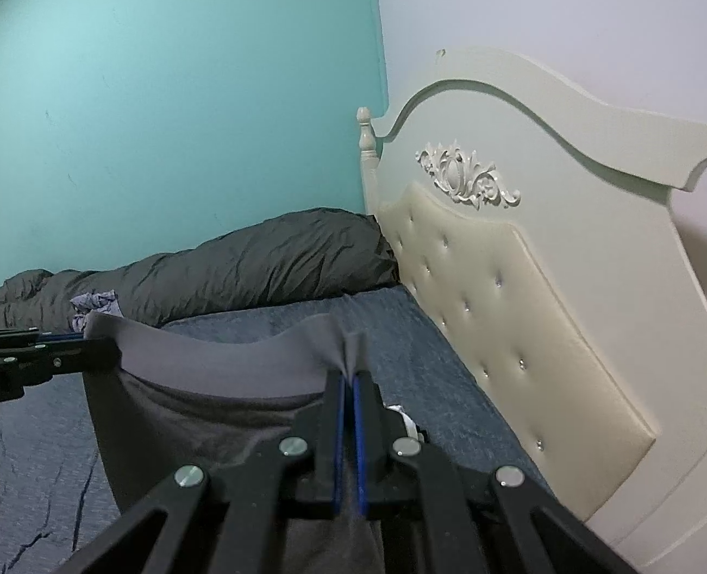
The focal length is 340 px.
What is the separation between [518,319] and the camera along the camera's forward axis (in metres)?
0.451

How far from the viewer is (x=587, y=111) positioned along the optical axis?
0.780 ft

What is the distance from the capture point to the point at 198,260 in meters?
1.013

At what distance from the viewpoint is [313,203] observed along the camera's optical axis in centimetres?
126.8

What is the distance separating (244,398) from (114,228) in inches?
56.04

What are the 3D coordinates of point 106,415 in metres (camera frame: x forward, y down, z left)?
(0.153, 0.076, 0.149)

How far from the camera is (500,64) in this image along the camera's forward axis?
1.120 ft

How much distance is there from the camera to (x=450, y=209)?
24.93 inches

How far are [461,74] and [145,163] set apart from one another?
3.851ft

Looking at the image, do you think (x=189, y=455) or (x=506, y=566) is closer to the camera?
(x=506, y=566)

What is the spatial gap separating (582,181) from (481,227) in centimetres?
23.0

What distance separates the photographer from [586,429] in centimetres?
31.3

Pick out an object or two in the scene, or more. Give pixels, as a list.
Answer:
- light crumpled cloth (94, 303)

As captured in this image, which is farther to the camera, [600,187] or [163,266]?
[163,266]

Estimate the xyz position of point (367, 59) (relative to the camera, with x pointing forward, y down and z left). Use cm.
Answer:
(104.1, -84.3, -5.3)

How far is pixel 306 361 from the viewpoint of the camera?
0.136m

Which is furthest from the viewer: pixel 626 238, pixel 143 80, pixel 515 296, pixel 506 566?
pixel 143 80

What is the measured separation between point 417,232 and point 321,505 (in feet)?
2.498
